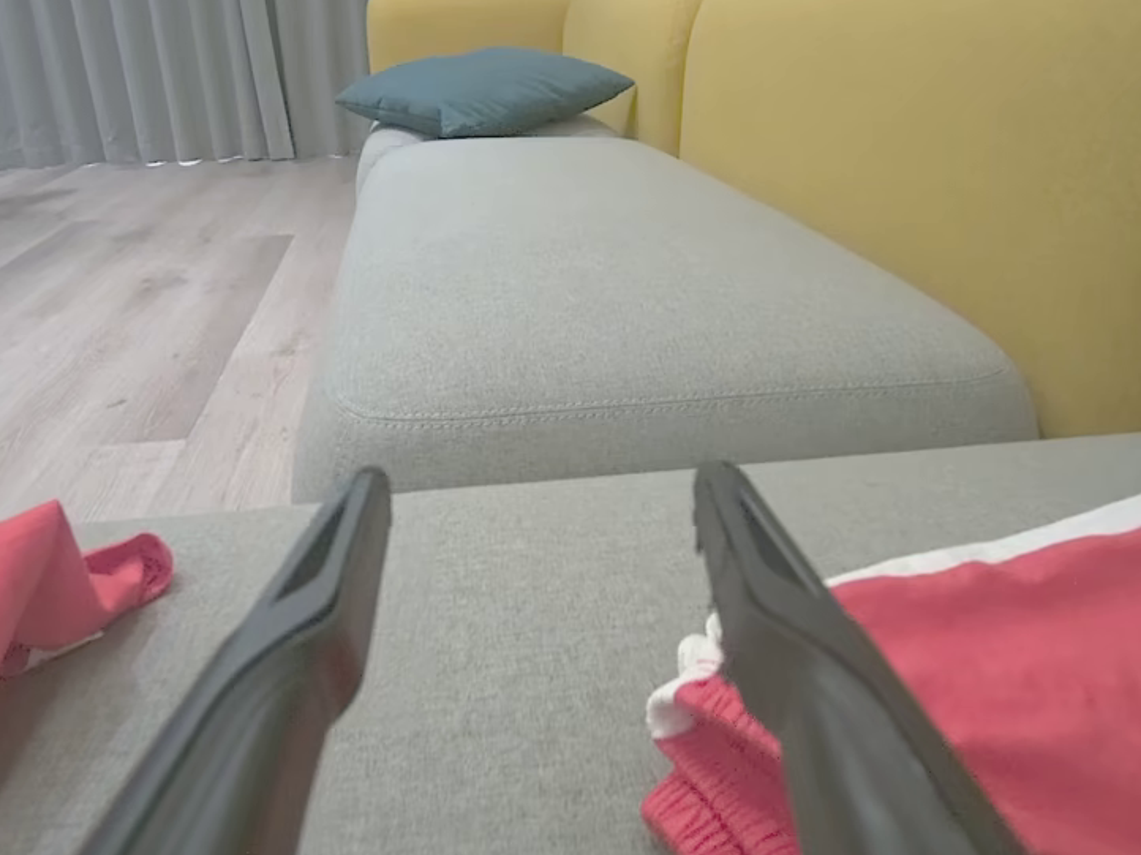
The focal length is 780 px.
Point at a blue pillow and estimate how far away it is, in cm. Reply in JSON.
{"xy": [492, 92], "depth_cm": 151.3}
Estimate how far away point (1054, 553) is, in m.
0.261
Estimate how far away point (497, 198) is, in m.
0.945
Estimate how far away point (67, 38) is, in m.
3.092
